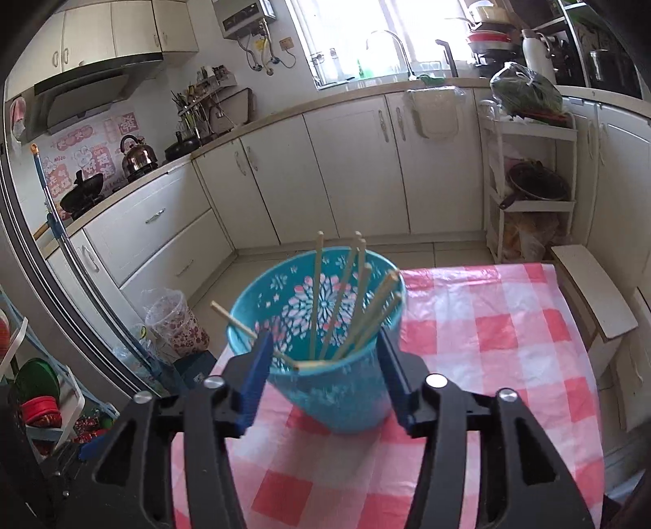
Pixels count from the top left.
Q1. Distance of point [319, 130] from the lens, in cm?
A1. 97.5

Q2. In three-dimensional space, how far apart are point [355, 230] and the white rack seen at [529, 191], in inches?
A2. 33.4

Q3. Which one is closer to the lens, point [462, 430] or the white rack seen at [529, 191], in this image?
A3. point [462, 430]

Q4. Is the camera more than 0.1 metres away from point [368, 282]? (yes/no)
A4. Yes.

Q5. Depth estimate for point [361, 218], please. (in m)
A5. 1.196

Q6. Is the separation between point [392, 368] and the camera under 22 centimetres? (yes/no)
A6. Yes.

